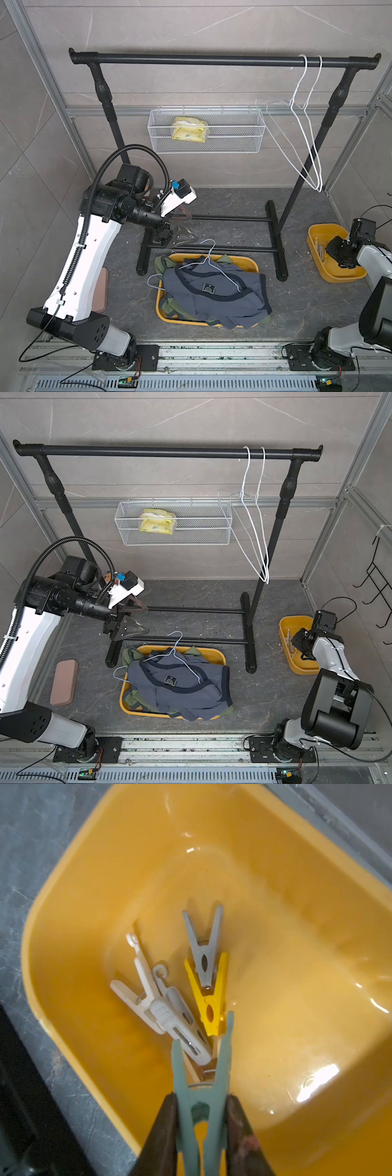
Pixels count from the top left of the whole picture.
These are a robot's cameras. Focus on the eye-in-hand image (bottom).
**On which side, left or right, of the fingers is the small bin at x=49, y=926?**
left

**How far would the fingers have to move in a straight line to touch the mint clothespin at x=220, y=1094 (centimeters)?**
0.8 cm

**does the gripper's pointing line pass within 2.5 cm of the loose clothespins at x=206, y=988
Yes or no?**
yes

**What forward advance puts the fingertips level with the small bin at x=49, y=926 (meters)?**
0.077 m

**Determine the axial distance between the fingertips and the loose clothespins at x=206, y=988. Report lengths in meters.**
0.078 m

